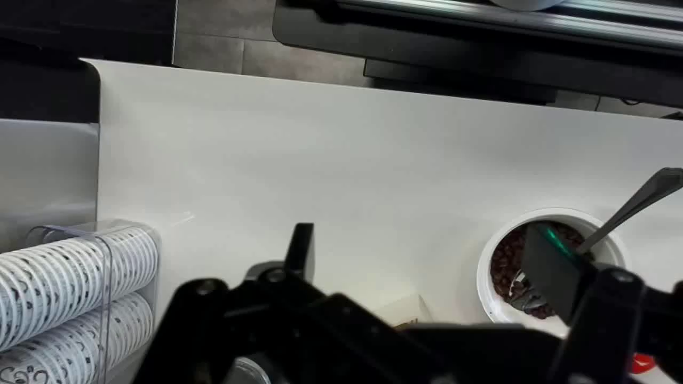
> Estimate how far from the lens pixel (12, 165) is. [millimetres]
approx. 499 mm
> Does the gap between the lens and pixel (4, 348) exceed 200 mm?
yes
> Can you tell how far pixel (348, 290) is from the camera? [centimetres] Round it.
approx. 51 cm
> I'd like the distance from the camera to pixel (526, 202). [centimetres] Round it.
approx. 45 cm
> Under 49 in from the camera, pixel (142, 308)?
yes
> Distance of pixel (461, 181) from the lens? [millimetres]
approx. 462 mm
